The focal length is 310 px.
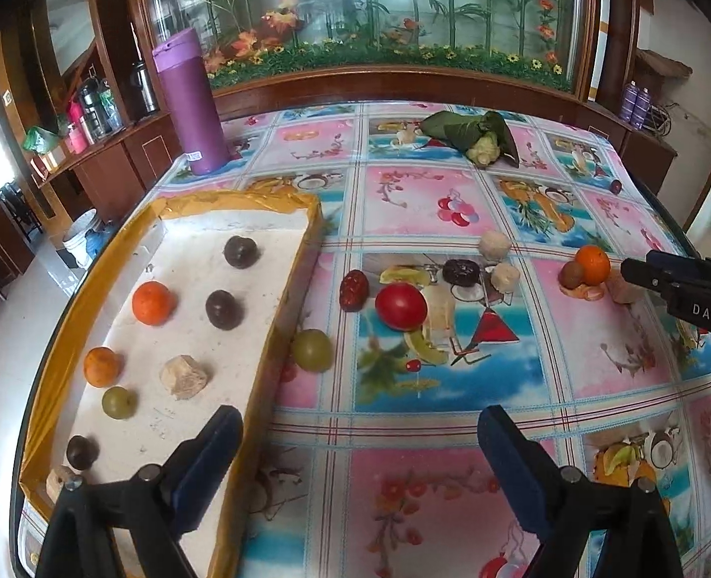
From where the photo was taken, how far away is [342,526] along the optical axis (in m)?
0.121

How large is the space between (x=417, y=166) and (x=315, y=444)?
0.309 metres

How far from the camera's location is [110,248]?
211mm

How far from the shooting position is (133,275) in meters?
0.239

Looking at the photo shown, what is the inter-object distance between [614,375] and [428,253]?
17.7 centimetres

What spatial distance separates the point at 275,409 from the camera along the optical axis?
6.57 inches

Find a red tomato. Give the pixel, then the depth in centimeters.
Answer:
(400, 305), 18.1 centimeters

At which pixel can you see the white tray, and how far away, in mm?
[284,198], 242 mm

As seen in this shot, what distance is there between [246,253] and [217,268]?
35mm

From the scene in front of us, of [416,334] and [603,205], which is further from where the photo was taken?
[603,205]

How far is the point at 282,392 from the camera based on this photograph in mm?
174

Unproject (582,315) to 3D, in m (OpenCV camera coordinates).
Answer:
(0.179, 0.016, 0.193)

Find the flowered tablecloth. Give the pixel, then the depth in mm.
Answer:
(414, 503), 127 mm

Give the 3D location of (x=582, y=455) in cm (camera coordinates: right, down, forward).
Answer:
(14.0, 9.7, 12.8)

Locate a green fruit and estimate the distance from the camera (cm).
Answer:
(313, 350), 17.2 cm

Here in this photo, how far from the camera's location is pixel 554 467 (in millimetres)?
61

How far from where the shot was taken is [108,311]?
20.9 centimetres

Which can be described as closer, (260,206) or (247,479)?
(247,479)

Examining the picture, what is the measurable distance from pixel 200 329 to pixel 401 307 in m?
0.146

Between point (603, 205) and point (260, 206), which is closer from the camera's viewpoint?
point (260, 206)

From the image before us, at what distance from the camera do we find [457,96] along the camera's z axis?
0.989m
